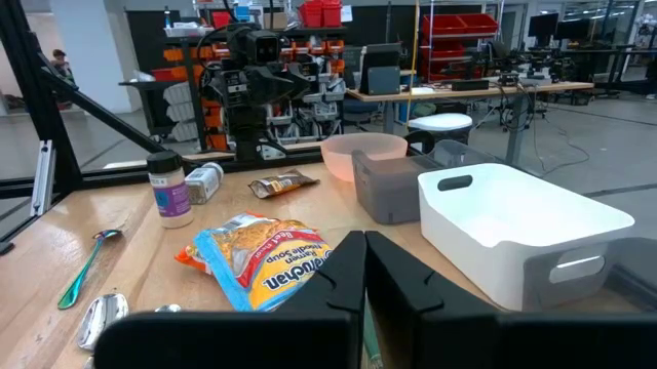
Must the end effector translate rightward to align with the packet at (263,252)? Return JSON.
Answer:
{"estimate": false}
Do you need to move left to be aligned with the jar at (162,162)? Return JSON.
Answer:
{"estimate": true}
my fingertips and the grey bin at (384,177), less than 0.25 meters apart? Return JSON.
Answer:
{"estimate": false}
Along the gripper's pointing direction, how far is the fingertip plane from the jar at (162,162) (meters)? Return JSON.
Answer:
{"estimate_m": 0.353}
